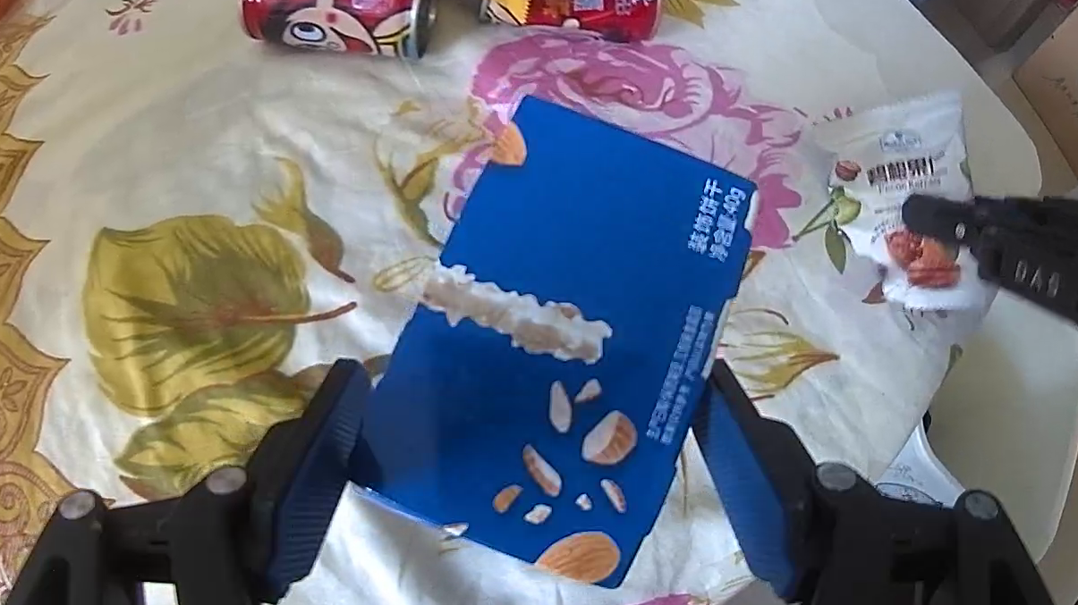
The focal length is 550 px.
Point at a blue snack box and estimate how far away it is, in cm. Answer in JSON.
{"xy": [589, 273], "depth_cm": 10.5}
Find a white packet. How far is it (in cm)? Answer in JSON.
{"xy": [892, 152], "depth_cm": 21.0}
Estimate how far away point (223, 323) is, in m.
0.18
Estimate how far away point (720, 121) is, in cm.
25.1
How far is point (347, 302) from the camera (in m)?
0.19
